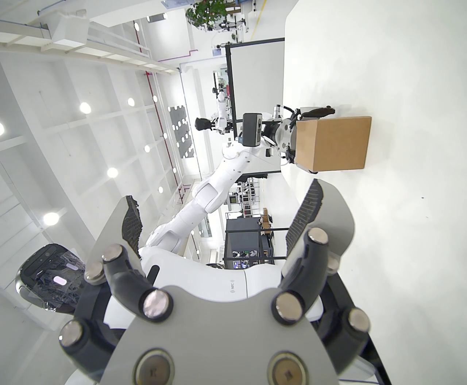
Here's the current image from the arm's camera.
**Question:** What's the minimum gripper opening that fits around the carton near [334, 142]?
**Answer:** about 11.3 centimetres

